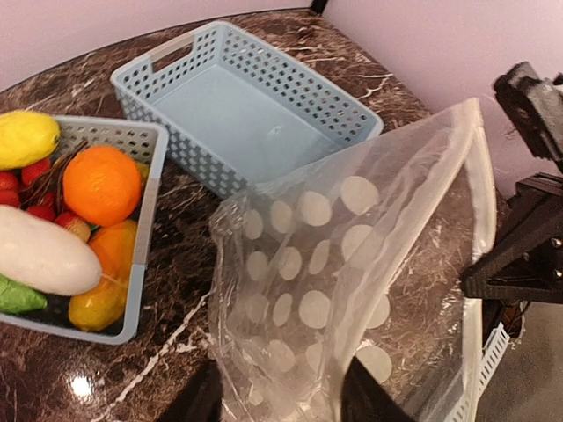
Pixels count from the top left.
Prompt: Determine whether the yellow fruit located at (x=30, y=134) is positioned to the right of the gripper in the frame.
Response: nope

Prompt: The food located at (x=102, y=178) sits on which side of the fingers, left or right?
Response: left

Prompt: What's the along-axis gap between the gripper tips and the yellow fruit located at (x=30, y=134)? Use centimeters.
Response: 15.6 centimeters

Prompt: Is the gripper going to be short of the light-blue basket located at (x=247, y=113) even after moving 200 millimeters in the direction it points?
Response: yep

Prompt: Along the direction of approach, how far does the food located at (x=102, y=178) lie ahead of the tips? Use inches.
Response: 5.8 inches

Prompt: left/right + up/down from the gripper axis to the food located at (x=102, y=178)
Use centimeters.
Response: left: 14.2 centimeters, up: 2.4 centimeters

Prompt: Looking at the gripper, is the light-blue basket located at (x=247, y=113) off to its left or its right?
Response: left

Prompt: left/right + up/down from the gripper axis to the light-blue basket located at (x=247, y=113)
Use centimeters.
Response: left: 4.3 centimeters, up: 4.6 centimeters

